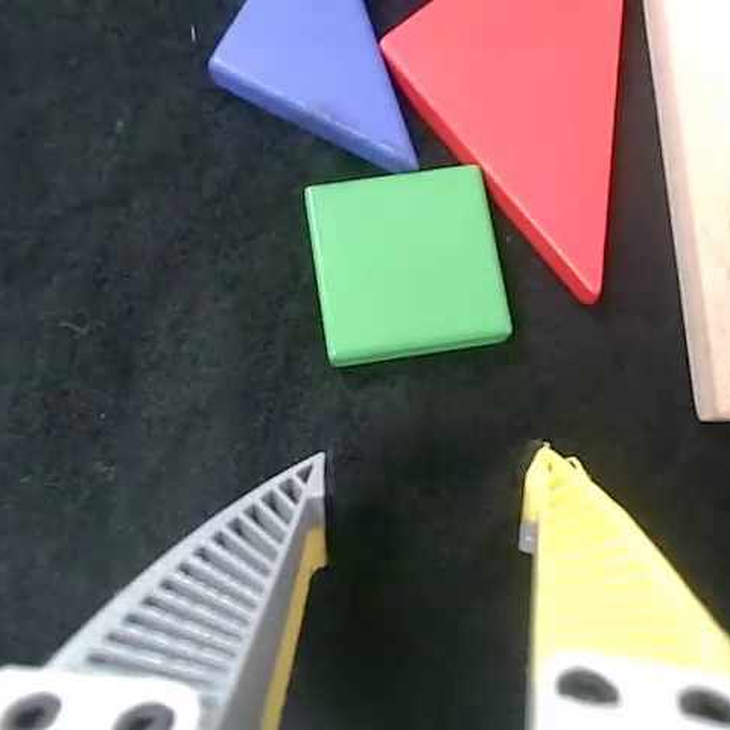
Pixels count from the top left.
Slicing the image top to bottom at a point between the red triangle @ (511, 79) and the blue triangle @ (301, 60), would the red triangle @ (511, 79) be in the right or left half?
A. left B. right
Answer:
B.
If you reflected this image in a mirror held along its side edge, would the reflection show the blue triangle @ (301, 60) to the right or left of the red triangle @ (511, 79)?
A. right B. left
Answer:
A.
Which of the red triangle @ (511, 79) or the green square leaves more empty space between itself and the bottom of the image?
A. the green square B. the red triangle
Answer:
B.
